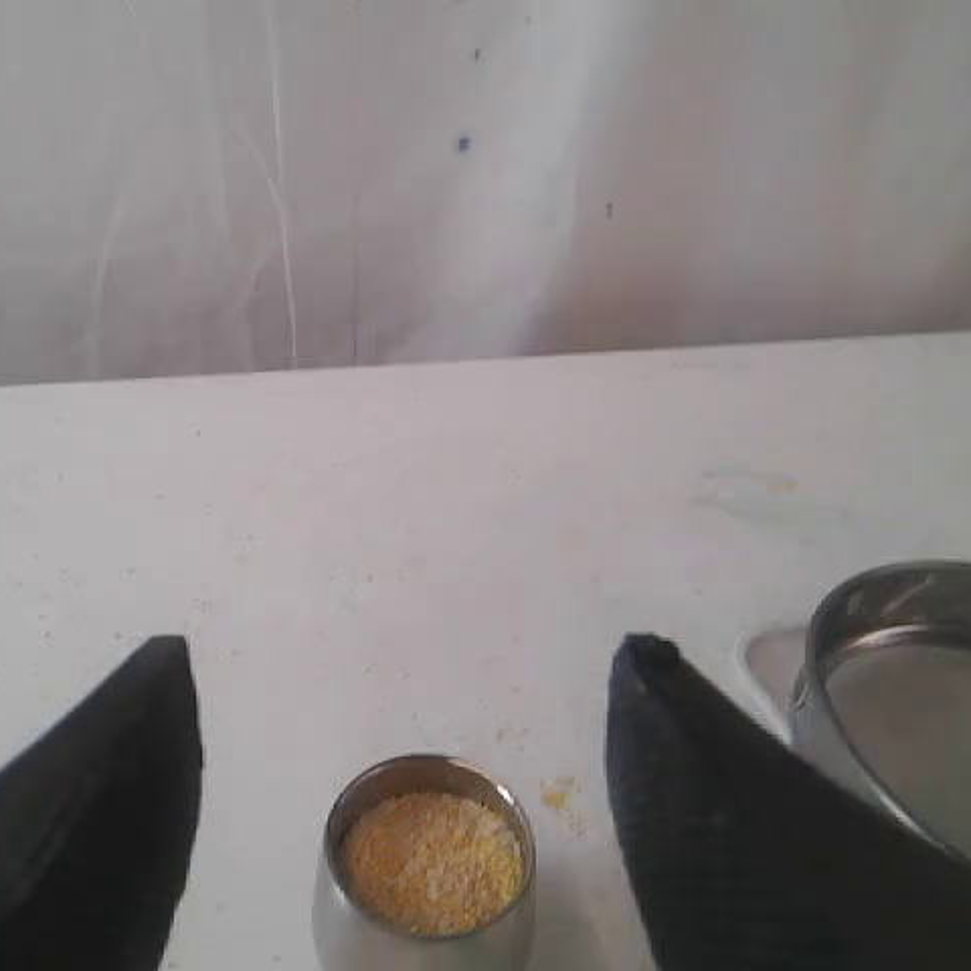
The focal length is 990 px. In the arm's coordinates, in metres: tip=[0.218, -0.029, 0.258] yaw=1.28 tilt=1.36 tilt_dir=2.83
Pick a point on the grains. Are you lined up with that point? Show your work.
Grains: pixel (429, 858)
Spot straight below the gripper: below the image
Offset right in the image ≈ 0.025 m
Offset up in the image ≈ 0.115 m
Image right, in the arm's axes = (cos(yaw), sin(yaw)) = (cos(1.28), sin(1.28)) = (0.287, 0.958)
Image up, in the arm's axes = (-sin(yaw), cos(yaw)) = (-0.958, 0.287)
Move = offset right * image right + offset up * image up = 0.025 * (0.287, 0.958) + 0.115 * (-0.958, 0.287) = (-0.103, 0.057) m
Goal = tip + move = (0.218, -0.029) + (-0.103, 0.057) = (0.115, 0.028) m
Length of the move = sqrt((-0.103)^2 + 0.057^2) = 0.118 m
Lined up (within 0.02 m)? 0.118 >= 0.02, so no
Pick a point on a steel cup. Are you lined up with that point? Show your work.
Steel cup: pixel (425, 909)
Spot straight below the gripper: below the image
Offset right in the image ≈ 0.023 m
Offset up in the image ≈ 0.097 m
Image right, in the arm's axes = (cos(yaw), sin(yaw)) = (cos(1.28), sin(1.28)) = (0.287, 0.958)
Image up, in the arm's axes = (-sin(yaw), cos(yaw)) = (-0.958, 0.287)
Move = offset right * image right + offset up * image up = 0.023 * (0.287, 0.958) + 0.097 * (-0.958, 0.287) = (-0.086, 0.050) m
Goal = tip + move = (0.218, -0.029) + (-0.086, 0.050) = (0.132, 0.021) m
Length of the move = sqrt((-0.086)^2 + 0.050^2) = 0.099 m
Lined up (within 0.02 m)? 0.099 >= 0.02, so no
